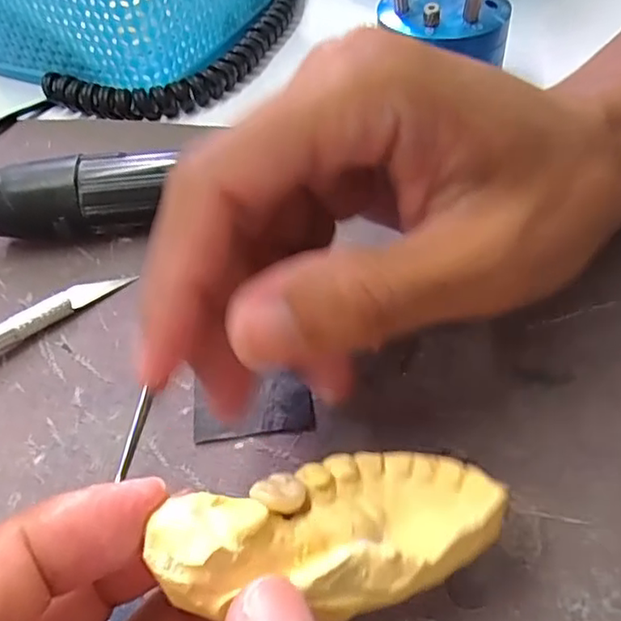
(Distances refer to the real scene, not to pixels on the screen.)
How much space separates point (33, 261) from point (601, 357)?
0.641 ft

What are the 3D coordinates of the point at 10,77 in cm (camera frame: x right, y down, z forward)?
(-16.6, -12.9, 32.6)

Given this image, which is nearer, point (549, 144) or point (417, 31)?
point (549, 144)

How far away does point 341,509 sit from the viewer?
0.13 metres

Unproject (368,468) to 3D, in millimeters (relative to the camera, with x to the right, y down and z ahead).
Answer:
(13, 34, 137)

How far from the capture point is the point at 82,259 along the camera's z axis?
0.736 ft

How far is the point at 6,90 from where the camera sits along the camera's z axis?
331mm

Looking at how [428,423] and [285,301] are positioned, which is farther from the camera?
[428,423]

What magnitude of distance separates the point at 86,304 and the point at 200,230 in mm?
101

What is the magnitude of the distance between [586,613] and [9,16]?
0.34 metres

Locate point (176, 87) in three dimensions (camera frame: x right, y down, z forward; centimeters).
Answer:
(-6.3, -10.6, 27.9)

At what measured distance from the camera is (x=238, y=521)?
0.11 metres

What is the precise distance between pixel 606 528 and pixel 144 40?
0.852 ft

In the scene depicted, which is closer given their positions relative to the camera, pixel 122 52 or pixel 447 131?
pixel 447 131

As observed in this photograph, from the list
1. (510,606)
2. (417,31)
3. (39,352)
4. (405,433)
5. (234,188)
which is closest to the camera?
(234,188)

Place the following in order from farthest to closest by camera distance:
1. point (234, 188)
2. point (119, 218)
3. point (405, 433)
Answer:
point (119, 218) > point (405, 433) > point (234, 188)

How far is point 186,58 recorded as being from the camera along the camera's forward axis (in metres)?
0.30

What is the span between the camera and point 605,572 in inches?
5.71

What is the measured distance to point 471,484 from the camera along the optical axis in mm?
132

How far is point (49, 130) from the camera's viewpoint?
11.11 inches

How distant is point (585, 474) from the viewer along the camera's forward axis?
160 millimetres

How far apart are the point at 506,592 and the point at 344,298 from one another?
7.8 cm
